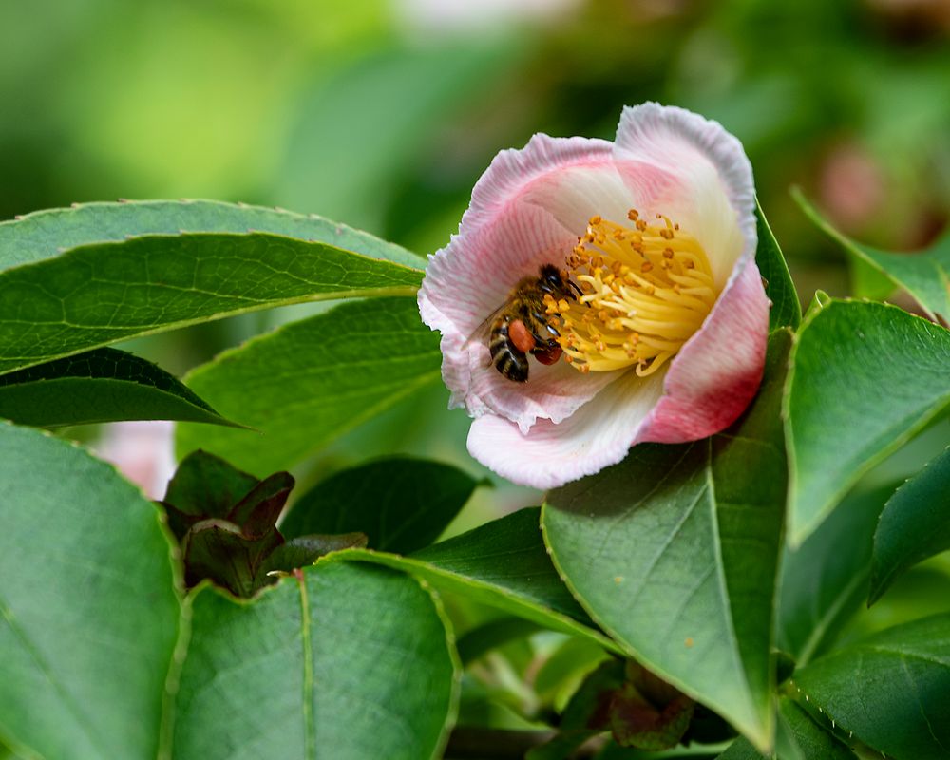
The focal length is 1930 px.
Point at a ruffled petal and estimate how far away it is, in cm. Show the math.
Pixel: (499, 266)
Edges: (482, 414), (536, 135)
Apparent size = sqrt((536 - 482)**2 + (414 - 135)**2) = 284 px
True size ~ 3.3 cm
Depth = focal length * true size / apparent size = 1930 * 3.3 / 284 = 22.4 cm
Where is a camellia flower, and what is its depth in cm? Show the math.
Pixel: (613, 299)
Edges: (493, 467), (715, 123)
Apparent size = sqrt((715 - 493)**2 + (467 - 123)**2) = 409 px
True size ~ 4.8 cm
Depth = focal length * true size / apparent size = 1930 * 4.8 / 409 = 22.7 cm
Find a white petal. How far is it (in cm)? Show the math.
Pixel: (569, 437)
Edges: (485, 465), (662, 389)
Apparent size = sqrt((662 - 485)**2 + (465 - 389)**2) = 193 px
True size ~ 2.2 cm
Depth = focal length * true size / apparent size = 1930 * 2.2 / 193 = 22.0 cm
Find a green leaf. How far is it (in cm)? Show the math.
Pixel: (688, 556)
Edges: (691, 695), (770, 339)
Apparent size = sqrt((770 - 691)**2 + (695 - 339)**2) = 365 px
True size ~ 3.6 cm
Depth = focal length * true size / apparent size = 1930 * 3.6 / 365 = 19.0 cm
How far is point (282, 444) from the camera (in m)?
0.260
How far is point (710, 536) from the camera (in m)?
0.192
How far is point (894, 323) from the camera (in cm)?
20.3
